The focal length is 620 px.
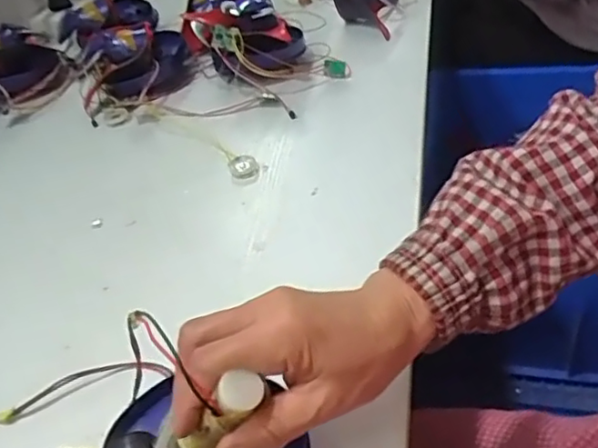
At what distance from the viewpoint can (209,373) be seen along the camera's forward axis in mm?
287

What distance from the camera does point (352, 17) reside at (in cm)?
77.4

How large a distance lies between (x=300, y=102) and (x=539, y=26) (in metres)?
0.621

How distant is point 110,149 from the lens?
633 millimetres

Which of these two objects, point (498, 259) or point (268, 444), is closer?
point (268, 444)

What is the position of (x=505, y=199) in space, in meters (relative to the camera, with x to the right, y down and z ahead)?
(0.112, -0.013, 0.331)

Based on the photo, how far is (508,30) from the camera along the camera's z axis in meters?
1.048

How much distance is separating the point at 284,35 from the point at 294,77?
46mm

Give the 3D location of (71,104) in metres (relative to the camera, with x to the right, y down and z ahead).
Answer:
(-0.262, -0.139, 0.717)

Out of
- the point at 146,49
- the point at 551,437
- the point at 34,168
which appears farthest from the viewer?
the point at 146,49

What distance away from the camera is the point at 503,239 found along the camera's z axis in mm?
321

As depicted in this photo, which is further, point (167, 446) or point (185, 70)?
point (185, 70)

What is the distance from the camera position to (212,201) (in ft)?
1.801

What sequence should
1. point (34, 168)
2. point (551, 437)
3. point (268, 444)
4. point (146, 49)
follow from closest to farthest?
point (268, 444) → point (551, 437) → point (34, 168) → point (146, 49)

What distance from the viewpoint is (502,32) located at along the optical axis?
104.4 centimetres

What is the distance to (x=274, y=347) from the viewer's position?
0.287 meters

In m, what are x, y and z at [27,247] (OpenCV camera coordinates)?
(-0.230, 0.020, 0.533)

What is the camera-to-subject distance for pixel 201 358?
0.290 metres

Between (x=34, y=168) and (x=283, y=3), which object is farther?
(x=283, y=3)

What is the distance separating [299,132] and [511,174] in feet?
0.985

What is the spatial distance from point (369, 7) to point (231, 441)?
611 millimetres

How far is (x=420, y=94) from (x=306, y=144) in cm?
14.7

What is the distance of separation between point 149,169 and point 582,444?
44.1cm
